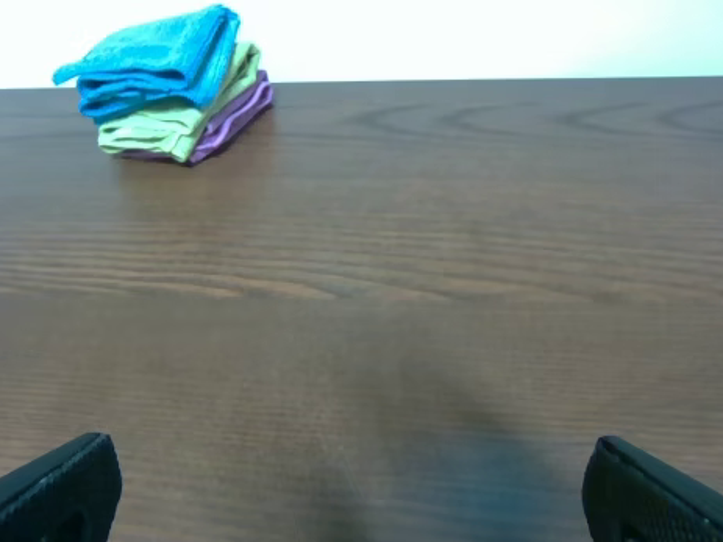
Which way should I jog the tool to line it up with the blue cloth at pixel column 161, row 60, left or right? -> left
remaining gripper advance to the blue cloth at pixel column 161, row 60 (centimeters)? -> about 37.7 cm
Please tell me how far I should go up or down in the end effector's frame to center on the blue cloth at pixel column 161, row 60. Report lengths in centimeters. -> 5.4 cm up
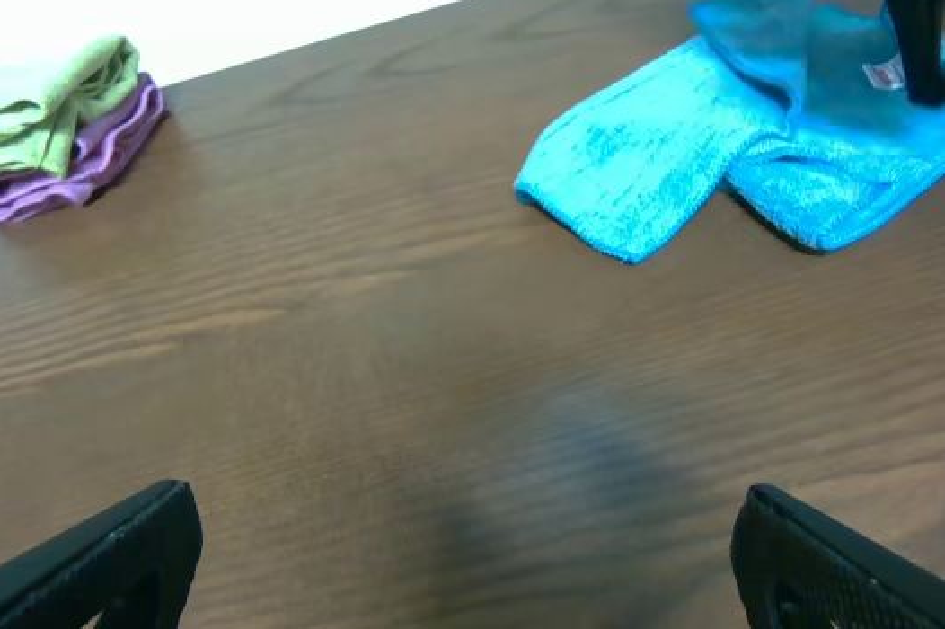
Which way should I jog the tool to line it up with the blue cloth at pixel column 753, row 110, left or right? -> right
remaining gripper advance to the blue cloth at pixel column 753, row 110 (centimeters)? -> about 27.1 cm
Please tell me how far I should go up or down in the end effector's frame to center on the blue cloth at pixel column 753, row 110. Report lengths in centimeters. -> 2.8 cm up
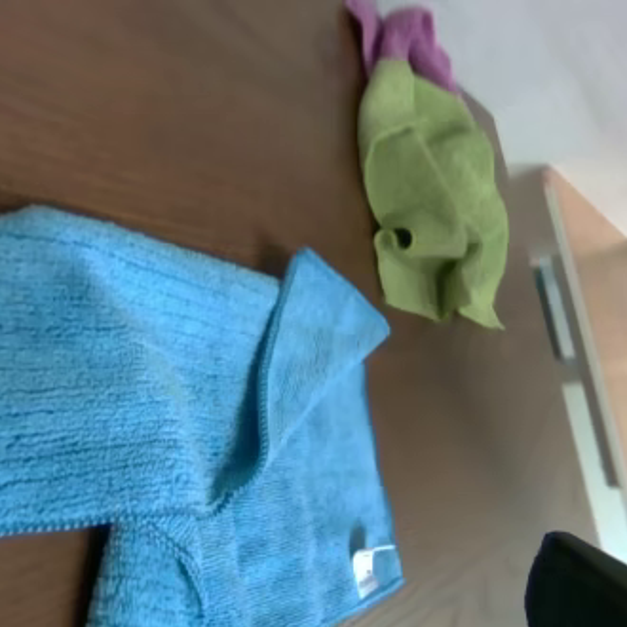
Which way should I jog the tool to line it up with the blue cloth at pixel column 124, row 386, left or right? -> left
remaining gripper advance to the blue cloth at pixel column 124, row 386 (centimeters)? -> about 12.4 cm
